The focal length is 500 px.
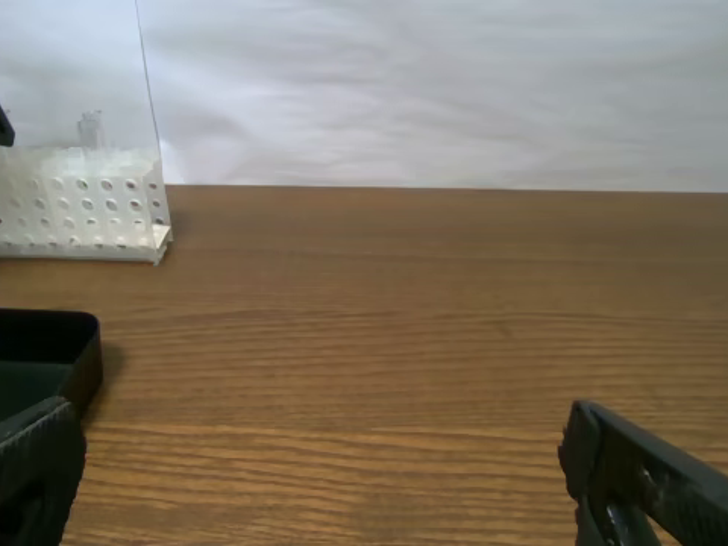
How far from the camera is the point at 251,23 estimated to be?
522mm

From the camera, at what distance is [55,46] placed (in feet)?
1.692

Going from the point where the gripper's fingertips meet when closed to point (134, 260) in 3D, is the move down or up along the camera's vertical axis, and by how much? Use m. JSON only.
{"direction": "up", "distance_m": 0.042}

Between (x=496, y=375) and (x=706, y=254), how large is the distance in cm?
30.9

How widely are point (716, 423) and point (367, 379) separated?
21.9cm

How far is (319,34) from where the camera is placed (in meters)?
0.532

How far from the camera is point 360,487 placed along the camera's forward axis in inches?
10.58

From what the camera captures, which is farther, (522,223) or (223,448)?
(522,223)

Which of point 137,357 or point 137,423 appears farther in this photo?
point 137,357

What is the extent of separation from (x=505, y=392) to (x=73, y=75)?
0.555 metres

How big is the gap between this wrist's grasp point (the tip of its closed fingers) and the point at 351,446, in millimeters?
208

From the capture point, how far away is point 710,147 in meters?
0.622

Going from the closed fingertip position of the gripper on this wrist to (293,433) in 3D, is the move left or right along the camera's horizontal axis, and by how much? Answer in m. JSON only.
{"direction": "left", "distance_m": 0.036}

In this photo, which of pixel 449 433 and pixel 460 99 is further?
pixel 460 99

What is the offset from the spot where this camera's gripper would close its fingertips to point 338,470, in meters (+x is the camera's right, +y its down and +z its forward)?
(-0.007, 0.082, 0.180)

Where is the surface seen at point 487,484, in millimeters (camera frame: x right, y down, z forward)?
(67, 117, 277)

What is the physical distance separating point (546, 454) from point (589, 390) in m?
0.070

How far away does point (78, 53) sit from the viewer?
522mm

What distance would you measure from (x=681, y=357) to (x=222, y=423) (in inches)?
12.99

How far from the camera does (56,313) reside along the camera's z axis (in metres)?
0.311

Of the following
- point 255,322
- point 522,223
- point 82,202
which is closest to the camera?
point 255,322

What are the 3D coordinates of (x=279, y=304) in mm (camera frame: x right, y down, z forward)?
(-71, 26, 408)

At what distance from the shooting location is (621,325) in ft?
1.334

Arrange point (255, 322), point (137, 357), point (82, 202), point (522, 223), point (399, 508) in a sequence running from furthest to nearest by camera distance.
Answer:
1. point (522, 223)
2. point (82, 202)
3. point (255, 322)
4. point (137, 357)
5. point (399, 508)

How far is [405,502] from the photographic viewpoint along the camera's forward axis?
0.863 ft

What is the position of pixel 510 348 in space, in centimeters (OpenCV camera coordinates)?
(10.7, 5.6, 37.6)

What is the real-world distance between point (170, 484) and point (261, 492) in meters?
0.050
